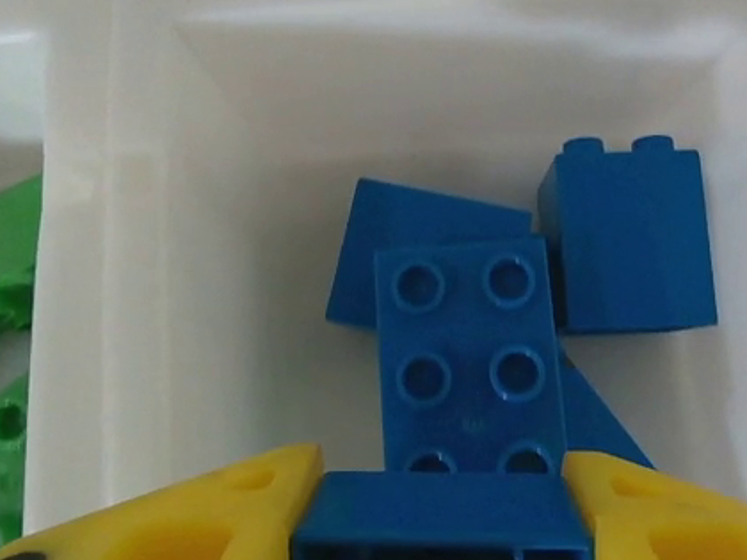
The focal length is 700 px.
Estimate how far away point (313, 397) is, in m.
0.174
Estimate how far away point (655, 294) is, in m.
0.146
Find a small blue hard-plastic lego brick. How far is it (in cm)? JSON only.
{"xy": [397, 553], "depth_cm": 7.3}
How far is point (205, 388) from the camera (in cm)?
12.1
